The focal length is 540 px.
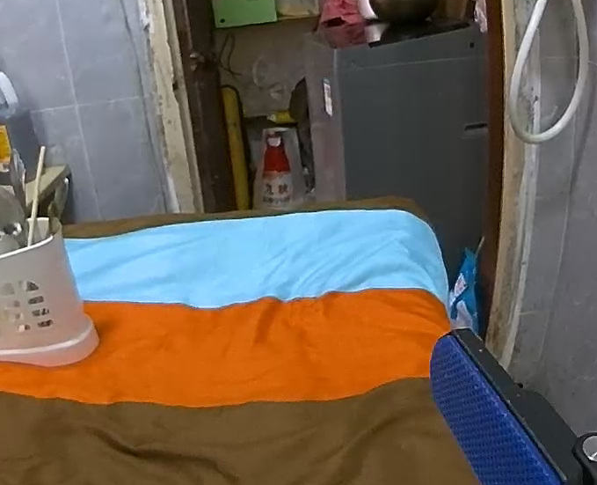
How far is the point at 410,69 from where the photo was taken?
52.62 inches

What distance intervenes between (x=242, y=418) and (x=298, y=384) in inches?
2.39

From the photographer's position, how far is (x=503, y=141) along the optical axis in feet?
3.663

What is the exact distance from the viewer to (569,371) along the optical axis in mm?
1135

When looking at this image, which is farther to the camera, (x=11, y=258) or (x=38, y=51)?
(x=38, y=51)

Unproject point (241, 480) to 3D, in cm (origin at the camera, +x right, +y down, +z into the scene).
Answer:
(-3.3, 16.1, 34.1)

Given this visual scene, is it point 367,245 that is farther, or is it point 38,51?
point 38,51

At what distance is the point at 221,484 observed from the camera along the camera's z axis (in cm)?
33.7

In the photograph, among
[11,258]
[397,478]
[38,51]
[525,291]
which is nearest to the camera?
[397,478]

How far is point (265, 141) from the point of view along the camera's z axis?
202.4 cm

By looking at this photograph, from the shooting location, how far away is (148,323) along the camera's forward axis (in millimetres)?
523

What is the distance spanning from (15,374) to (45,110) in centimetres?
70.1

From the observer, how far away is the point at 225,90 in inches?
77.66

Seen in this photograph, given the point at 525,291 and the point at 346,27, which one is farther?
the point at 346,27

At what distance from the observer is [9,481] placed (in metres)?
0.333

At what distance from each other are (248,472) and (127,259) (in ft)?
1.135

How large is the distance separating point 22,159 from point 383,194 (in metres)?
0.949

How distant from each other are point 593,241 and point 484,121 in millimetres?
551

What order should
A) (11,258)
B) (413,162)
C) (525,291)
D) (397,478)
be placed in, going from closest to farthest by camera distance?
(397,478)
(11,258)
(525,291)
(413,162)

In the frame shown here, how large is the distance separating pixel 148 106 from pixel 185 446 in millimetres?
777

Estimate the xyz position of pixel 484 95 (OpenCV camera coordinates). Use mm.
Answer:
(530, -387, 1405)

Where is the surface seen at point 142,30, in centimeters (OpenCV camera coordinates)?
(-28.5, -39.6, 92.5)

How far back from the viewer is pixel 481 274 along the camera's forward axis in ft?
4.641
